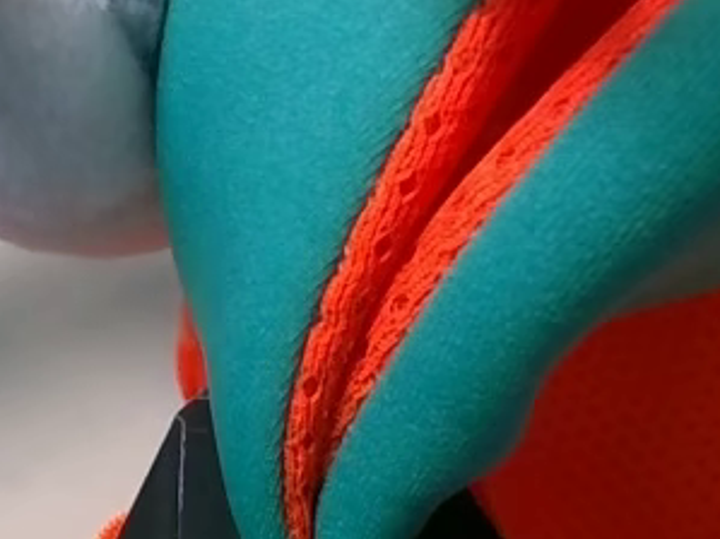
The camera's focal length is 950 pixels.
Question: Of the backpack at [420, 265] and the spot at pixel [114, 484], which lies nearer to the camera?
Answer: backpack at [420, 265]

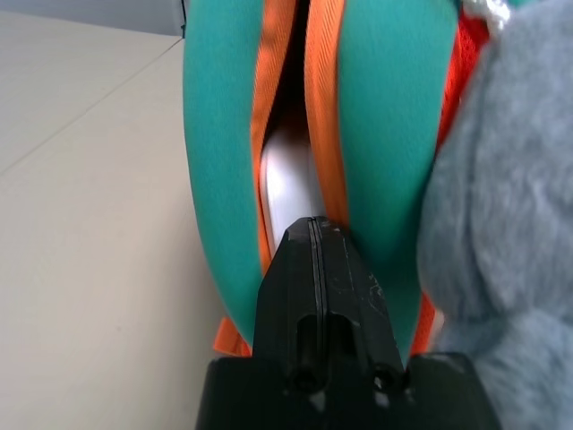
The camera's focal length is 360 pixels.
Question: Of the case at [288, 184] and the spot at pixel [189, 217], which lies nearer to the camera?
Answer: case at [288, 184]

